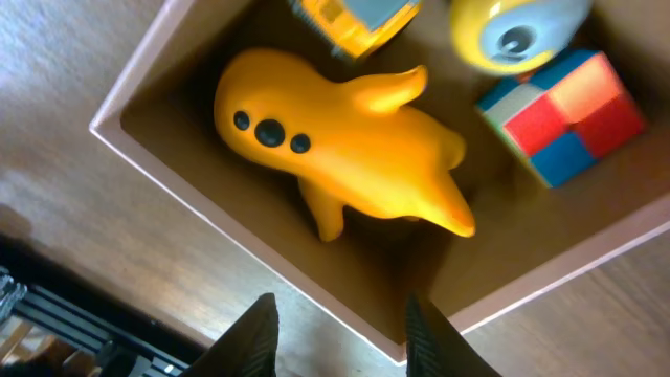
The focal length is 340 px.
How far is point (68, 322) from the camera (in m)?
0.312
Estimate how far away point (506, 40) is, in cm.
15.0
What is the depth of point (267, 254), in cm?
16.5
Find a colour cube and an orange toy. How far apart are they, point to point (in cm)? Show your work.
Colour cube: at (561, 114), depth ≈ 16.5 cm
Orange toy: at (371, 155), depth ≈ 17.3 cm
Difference across the image ≈ 9.5 cm
Depth difference = 17.3 - 16.5 = 0.8 cm
Straight-line distance = sqrt(difference across the image^2 + depth difference^2) = sqrt(9.5^2 + 0.8^2) = 9.5 cm
